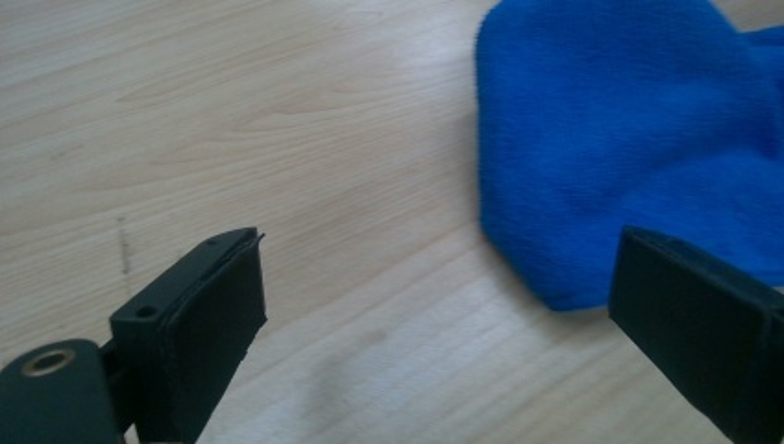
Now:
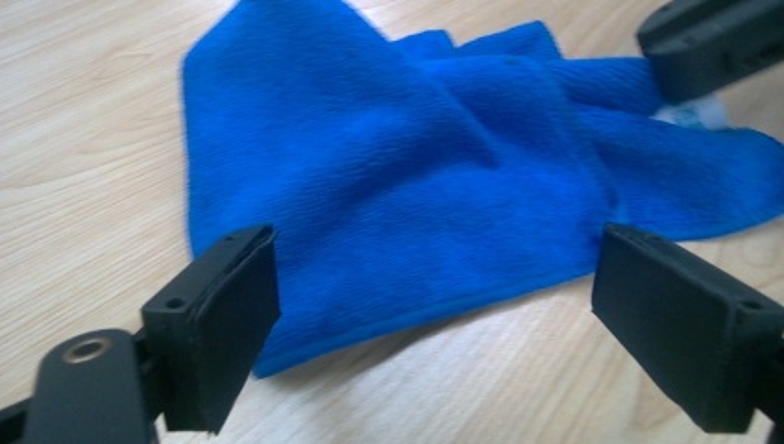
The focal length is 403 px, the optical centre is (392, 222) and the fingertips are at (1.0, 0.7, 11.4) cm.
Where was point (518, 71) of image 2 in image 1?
out of view
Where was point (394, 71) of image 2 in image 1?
[728, 48]
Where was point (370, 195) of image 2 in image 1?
[665, 165]
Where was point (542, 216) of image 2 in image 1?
out of view
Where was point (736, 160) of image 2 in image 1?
out of view
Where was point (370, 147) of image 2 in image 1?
[688, 117]
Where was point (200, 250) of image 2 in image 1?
[503, 189]
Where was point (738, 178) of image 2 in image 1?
out of view
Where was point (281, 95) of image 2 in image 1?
[593, 58]
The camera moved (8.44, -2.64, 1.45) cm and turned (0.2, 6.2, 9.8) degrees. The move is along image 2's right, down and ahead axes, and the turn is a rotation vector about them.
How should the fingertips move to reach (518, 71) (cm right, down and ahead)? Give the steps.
Match in image 1: out of view, so can't triangulate
Estimated depth ≈ 15.1 cm
Right of the camera = (x - centre x) × depth / focal length = (518 - 392) × 15.1 / 403 = 4.7 cm
Down from the camera = (y - centre y) × depth / focal length = (71 - 222) × 15.1 / 403 = -5.7 cm
From the fingertips = (right, down, depth) - fingertips = (4.7, -5.7, 15.1) - (1.0, 0.7, 11.4) = (3.7, -6.4, 3.7) cm
Would closing now pinch that exact spot? no
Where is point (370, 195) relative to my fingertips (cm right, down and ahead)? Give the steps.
Match in image 1: (665, 165)
Lens distortion: small
With the camera's turn undone = (665, 165) rotated by (-0.2, -6.2, -9.8) degrees = (593, 131)
Disparity in x = 593 - 370 = 223 px
Pixels from centre = 593 - 392 = 201 px
Depth = (focal length × move right - pixels from centre × move ahead) / disparity = (403 × 8.44 - 201 × 1.45) / 223 = (3401.32 - 291.45) / 223 = 3109.87 / 223 = 13.9 cm
Right of the camera = (x - centre x) × depth / focal length = (370 - 392) × 13.9 / 403 = -0.8 cm
Down from the camera = (y - centre y) × depth / focal length = (195 - 222) × 13.9 / 403 = -0.9 cm
From the fingertips = (right, down, depth) - fingertips = (-0.8, -0.9, 13.9) - (1.0, 0.7, 11.4) = (-1.8, -1.6, 2.5) cm
Would closing now pinch that exact spot? no
